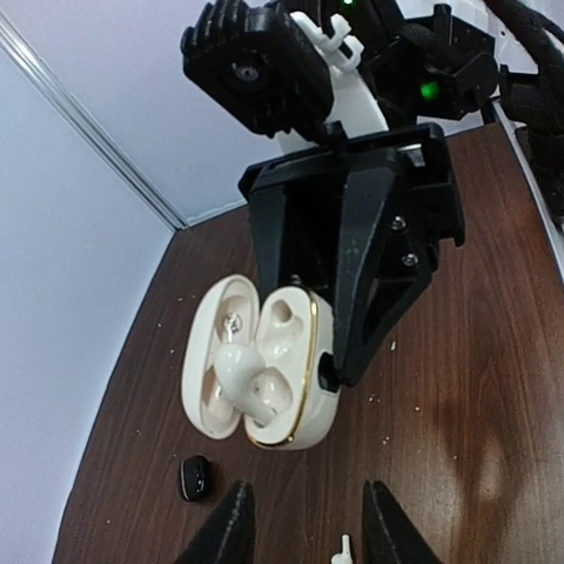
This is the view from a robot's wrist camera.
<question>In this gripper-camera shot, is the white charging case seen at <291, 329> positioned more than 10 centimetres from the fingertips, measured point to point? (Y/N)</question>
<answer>N.</answer>
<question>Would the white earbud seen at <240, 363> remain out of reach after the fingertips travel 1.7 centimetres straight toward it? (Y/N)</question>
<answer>Y.</answer>
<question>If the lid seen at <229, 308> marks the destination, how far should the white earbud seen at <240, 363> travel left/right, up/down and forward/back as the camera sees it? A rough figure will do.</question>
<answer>1 centimetre to the left, 2 centimetres up and 2 centimetres forward.</answer>
